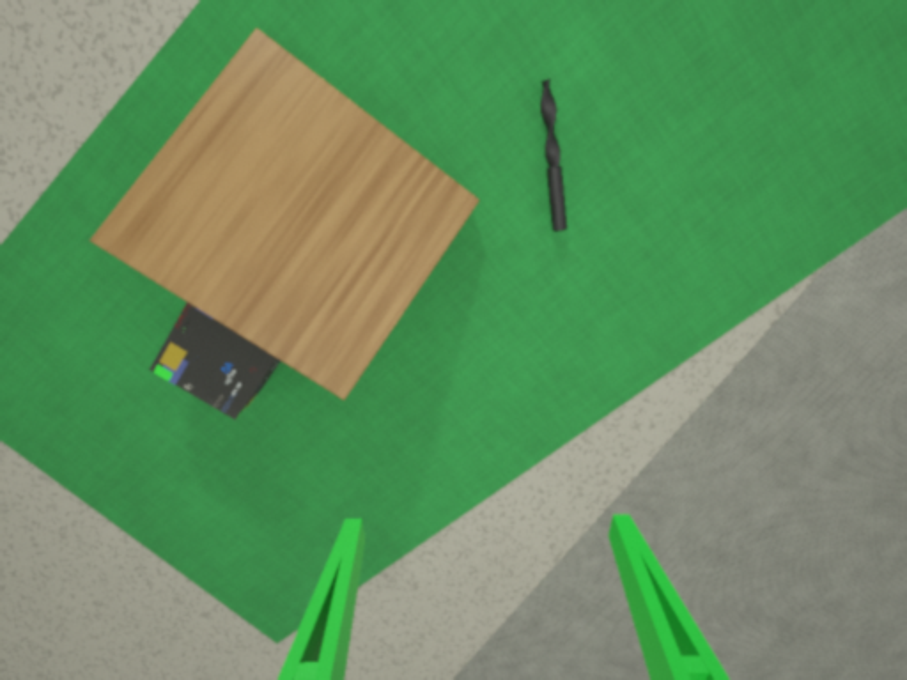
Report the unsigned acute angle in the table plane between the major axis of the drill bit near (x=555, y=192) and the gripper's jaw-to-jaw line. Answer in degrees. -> 81°
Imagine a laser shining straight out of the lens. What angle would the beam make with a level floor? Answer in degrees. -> 70°
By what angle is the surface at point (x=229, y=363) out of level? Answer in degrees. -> 0°
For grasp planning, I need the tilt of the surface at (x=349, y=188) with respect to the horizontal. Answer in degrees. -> 24°
